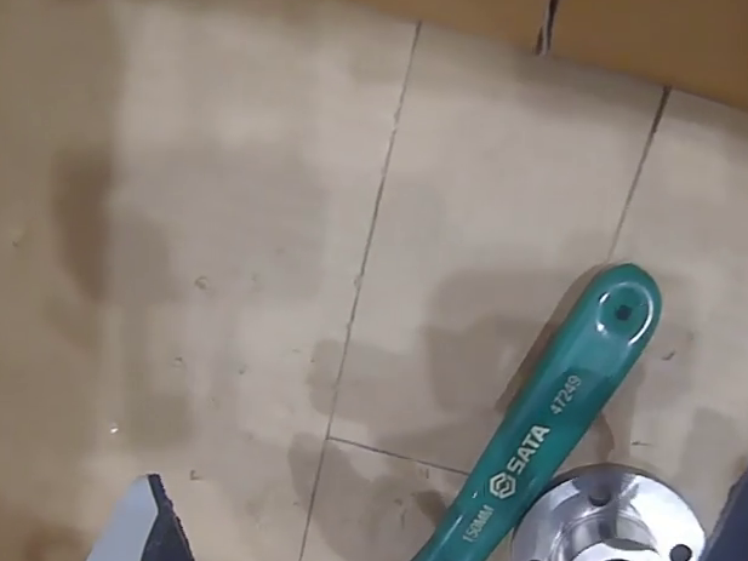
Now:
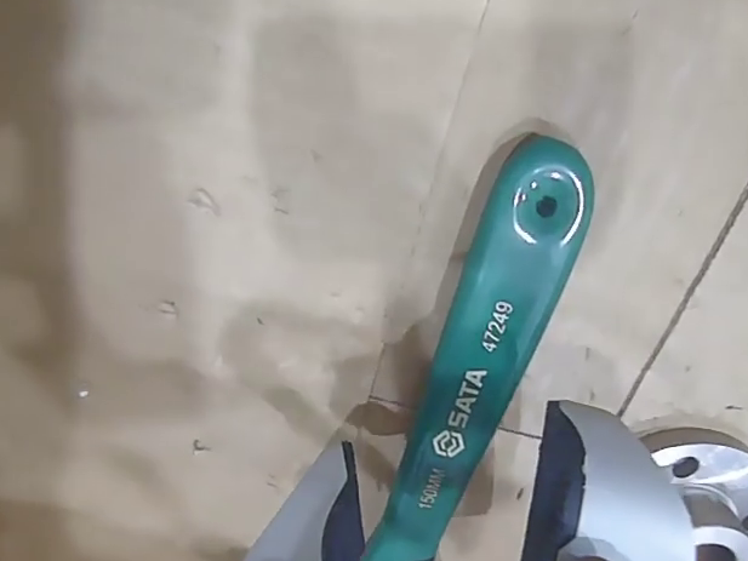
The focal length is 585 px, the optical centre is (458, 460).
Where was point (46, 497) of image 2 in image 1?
[79, 518]
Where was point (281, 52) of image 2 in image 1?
[257, 185]
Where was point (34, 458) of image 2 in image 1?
[74, 484]
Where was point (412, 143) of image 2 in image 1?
[346, 240]
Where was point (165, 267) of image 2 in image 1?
[177, 333]
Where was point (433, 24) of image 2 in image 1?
[356, 161]
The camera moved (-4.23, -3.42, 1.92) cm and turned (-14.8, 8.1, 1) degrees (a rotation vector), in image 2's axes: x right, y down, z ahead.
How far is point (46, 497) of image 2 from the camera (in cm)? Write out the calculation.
Same point in image 1: (79, 518)
Lens distortion: small
With the camera's turn undone = (79, 518) rotated by (14.8, -8.1, -1) degrees = (-55, 372)
Parallax in y = 372 - 497 = -125 px
Pixels from centre = 372 - 460 = -88 px
Depth = (focal length * move down - pixels from centre * move ahead) / parallax = (585 * (-3.42) - (-88) * 1.92) / (-125) = (-2000.7 - (-168.96)) / (-125) = -1831.74 / (-125) = 14.7 cm
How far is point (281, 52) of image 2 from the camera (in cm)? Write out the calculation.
Same point in image 1: (257, 185)
Lens distortion: too large to triangulate
Depth: about 9.9 cm
